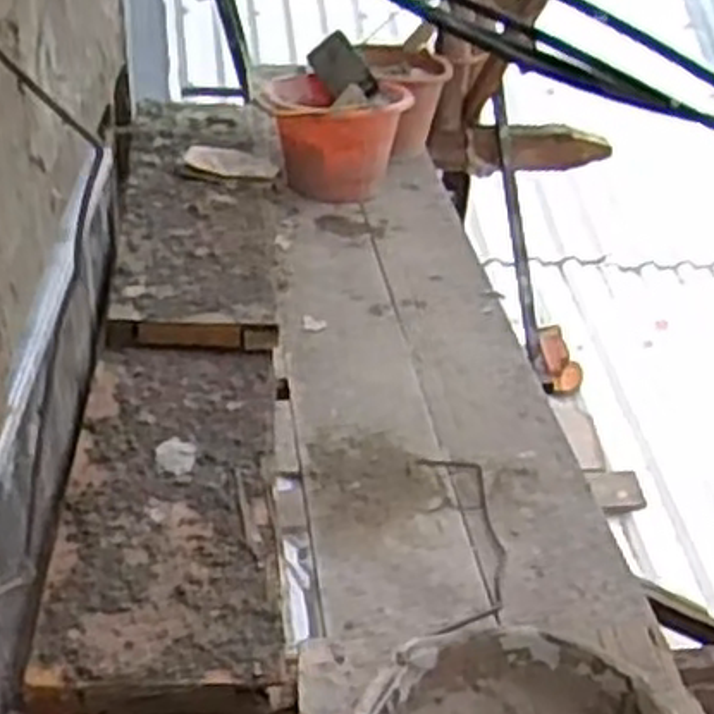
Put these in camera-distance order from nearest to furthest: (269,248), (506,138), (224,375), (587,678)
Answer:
1. (587,678)
2. (224,375)
3. (269,248)
4. (506,138)

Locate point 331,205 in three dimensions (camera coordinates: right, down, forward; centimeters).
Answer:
(-4.8, -29.1, 221.2)

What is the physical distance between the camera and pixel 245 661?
1121mm

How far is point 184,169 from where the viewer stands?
218.8cm

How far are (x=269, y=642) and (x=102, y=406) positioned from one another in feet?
1.65

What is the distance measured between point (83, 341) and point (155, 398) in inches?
5.66

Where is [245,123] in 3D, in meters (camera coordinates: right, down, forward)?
(-0.230, -0.484, 2.410)

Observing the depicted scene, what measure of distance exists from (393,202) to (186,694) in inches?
51.77

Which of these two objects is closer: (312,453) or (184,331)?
(312,453)

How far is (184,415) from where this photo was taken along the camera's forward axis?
154.3 cm

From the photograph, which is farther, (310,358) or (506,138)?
(506,138)

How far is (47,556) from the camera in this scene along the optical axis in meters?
1.26

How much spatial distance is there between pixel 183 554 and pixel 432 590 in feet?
0.94

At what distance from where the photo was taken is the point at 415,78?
2.44 m

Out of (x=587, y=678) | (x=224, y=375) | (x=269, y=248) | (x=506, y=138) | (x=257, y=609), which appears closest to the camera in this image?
(x=587, y=678)

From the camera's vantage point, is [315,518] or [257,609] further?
[315,518]

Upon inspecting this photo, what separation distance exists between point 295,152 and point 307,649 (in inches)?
50.85

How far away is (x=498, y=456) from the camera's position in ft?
4.89

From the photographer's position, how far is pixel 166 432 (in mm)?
1501

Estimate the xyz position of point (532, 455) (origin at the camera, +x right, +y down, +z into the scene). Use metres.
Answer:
(0.235, 0.131, 1.488)

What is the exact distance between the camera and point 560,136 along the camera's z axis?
267.5 centimetres

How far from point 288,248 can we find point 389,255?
184 mm

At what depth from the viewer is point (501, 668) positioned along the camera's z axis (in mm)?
904
